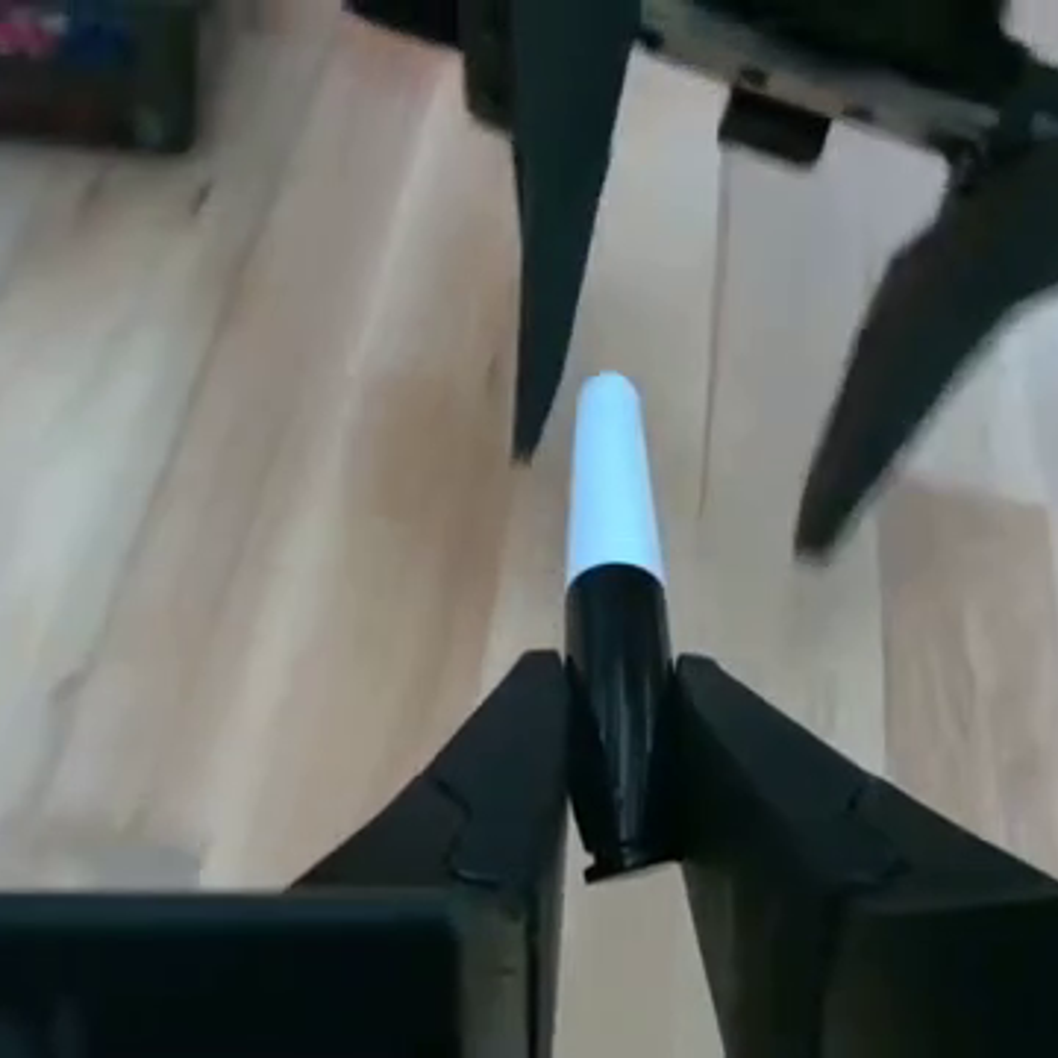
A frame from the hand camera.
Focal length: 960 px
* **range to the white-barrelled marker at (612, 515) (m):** 0.119
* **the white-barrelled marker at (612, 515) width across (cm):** 1.1
